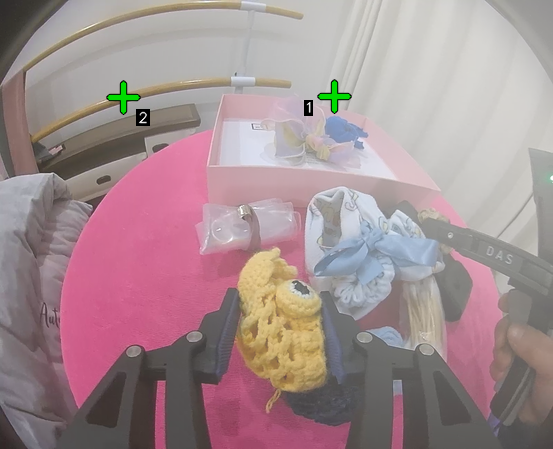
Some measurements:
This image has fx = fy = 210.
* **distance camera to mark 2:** 80 cm
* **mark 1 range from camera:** 155 cm
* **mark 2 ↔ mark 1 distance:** 157 cm
